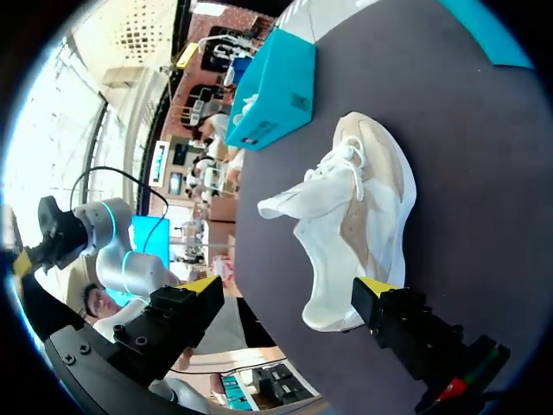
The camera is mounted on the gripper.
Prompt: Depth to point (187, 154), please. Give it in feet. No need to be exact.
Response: 20

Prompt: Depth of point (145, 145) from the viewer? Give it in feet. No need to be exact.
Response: 16

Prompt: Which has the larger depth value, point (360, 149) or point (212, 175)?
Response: point (212, 175)

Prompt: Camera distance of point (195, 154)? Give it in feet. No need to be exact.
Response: 20

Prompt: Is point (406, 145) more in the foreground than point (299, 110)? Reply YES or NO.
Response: YES.

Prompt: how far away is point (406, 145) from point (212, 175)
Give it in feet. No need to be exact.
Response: 14

